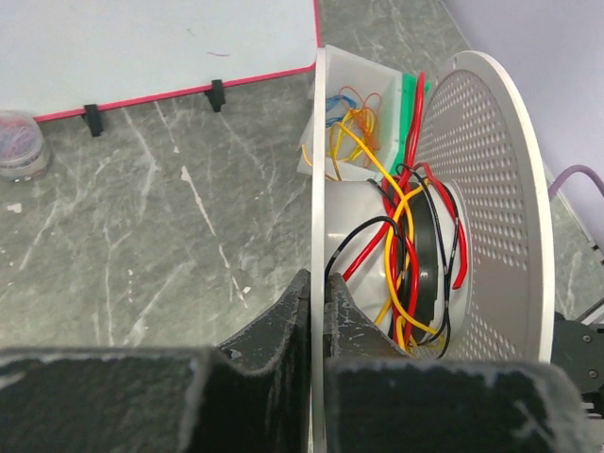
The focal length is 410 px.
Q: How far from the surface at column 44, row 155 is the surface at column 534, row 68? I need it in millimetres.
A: The segment joining the surface at column 534, row 68 and the surface at column 44, row 155 has a length of 800 mm.
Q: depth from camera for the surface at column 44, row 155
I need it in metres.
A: The surface at column 44, row 155 lies at roughly 0.463 m from the camera.
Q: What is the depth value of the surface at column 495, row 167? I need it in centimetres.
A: Relative to the camera, the surface at column 495, row 167 sits at a depth of 13.3 cm.
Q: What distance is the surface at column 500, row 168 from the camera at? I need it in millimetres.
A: The depth of the surface at column 500, row 168 is 130 mm.
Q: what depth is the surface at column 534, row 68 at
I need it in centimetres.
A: From where the picture was taken, the surface at column 534, row 68 is about 73.4 cm away.
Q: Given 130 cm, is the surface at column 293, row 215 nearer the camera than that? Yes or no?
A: yes
